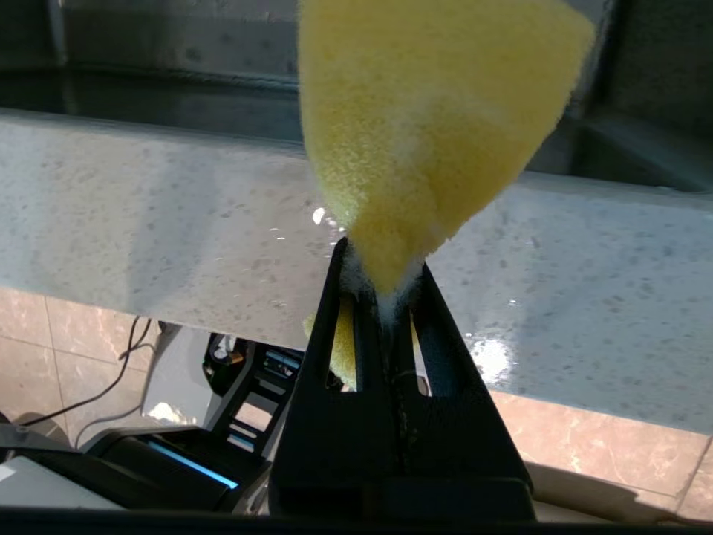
The camera sees pixel 490,273 at a depth of 218 millimetres.
Relative to the camera, pixel 170,429 sits at a depth of 704 millimetres.
The estimated depth of pixel 59,491 from the camera is 358 millimetres.
Pixel 181,376 is at a depth of 1059 millimetres.
